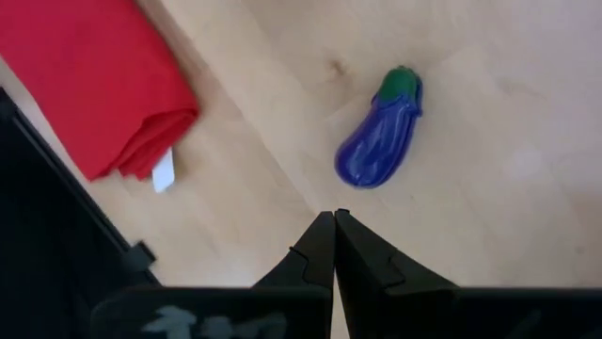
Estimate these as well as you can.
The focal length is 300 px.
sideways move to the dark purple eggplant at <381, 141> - Right by 3cm.
